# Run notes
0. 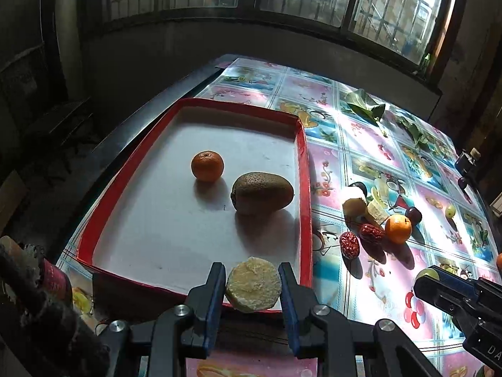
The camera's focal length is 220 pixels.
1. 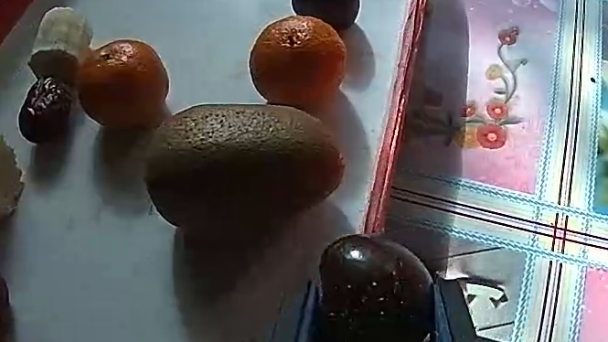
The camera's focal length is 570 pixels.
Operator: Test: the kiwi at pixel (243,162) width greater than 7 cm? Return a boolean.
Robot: False
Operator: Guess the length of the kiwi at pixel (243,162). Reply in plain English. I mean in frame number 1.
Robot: I'd put the kiwi at pixel (243,162) at 6.0 cm.
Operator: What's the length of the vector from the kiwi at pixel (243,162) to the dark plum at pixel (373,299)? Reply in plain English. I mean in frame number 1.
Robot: roughly 6.5 cm
